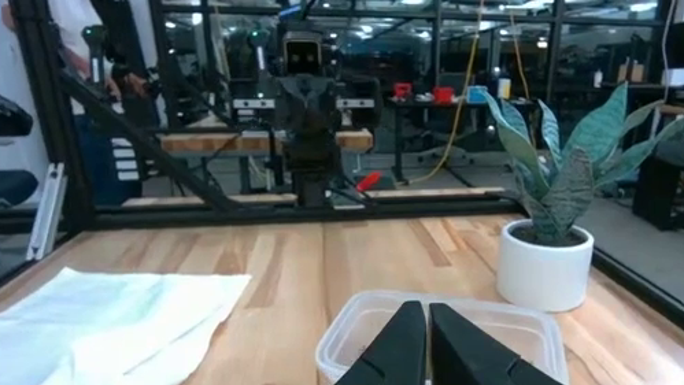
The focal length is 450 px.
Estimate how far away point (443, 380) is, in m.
0.091
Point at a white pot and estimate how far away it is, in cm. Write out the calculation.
Position in the image: (540, 271)
Edge pixels: (500, 260), (588, 272)
Apparent span = √((588 − 500)² + (272 − 260)²) = 89 px
Real span ≈ 9.8 cm
Distance from the camera = focal length × real span / apparent span = 450 × 9.8 / 89 = 49.6 cm
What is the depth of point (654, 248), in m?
3.206
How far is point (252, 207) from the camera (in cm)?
74.9
